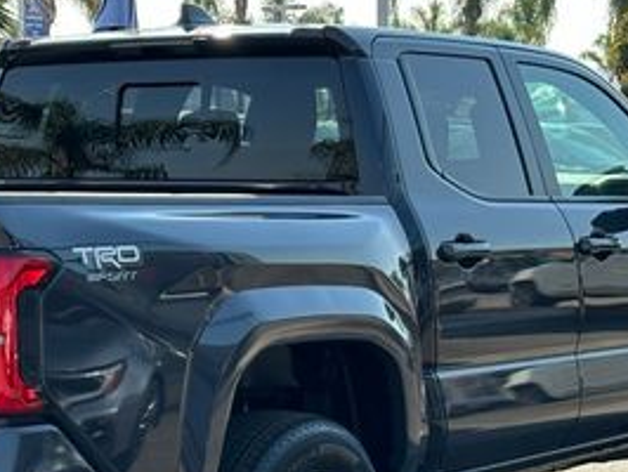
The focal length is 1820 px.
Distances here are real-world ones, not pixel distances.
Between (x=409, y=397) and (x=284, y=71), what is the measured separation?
1057 millimetres

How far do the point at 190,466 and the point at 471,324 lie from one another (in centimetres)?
142

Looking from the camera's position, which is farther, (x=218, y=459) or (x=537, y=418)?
(x=537, y=418)

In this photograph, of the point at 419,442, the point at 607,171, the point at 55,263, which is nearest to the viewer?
the point at 55,263

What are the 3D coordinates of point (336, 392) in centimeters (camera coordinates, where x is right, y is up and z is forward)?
(6, -45, 524)

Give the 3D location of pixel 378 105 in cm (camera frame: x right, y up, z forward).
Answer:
(19, 38, 535)

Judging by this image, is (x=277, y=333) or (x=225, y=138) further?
(x=225, y=138)

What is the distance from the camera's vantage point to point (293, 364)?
5.07m

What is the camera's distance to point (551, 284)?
19.2ft

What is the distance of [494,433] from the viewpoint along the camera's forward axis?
5585 mm

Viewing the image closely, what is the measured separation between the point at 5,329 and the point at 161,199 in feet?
2.28

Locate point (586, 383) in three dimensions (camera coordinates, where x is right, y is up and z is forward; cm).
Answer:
(89, -48, 602)

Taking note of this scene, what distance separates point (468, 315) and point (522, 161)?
2.36ft

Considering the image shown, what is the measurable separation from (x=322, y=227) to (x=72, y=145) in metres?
1.23

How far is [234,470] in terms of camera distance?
452cm

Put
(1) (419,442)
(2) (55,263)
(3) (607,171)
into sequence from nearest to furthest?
(2) (55,263)
(1) (419,442)
(3) (607,171)

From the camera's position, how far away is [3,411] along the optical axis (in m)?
3.96

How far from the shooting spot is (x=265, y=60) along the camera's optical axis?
546cm

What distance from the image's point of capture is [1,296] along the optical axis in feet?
12.9

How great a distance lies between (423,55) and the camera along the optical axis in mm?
5676

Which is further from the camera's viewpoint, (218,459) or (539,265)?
(539,265)

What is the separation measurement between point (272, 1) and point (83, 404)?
5022 cm

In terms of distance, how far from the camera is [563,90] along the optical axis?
6.36 meters
